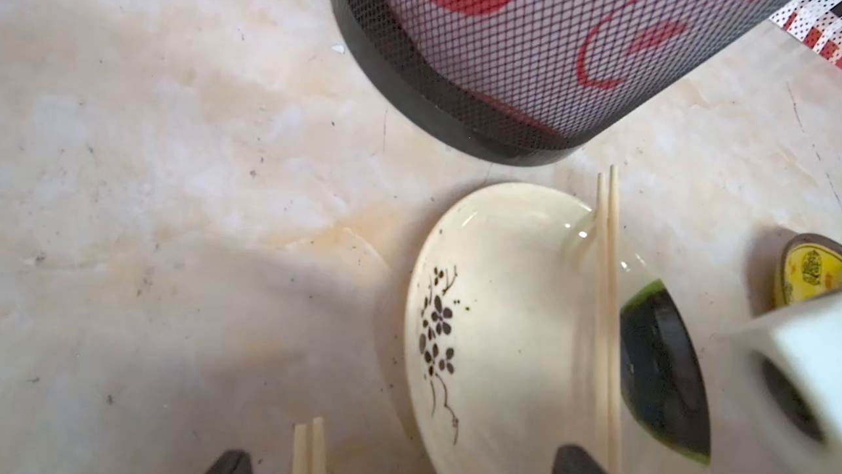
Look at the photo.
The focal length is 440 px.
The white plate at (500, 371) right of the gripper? yes
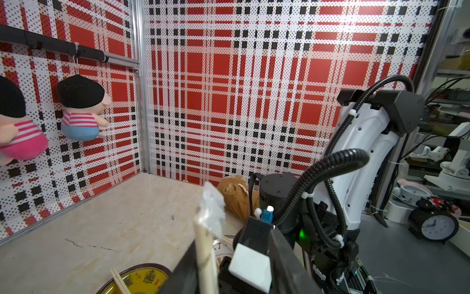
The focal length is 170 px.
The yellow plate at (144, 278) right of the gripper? no
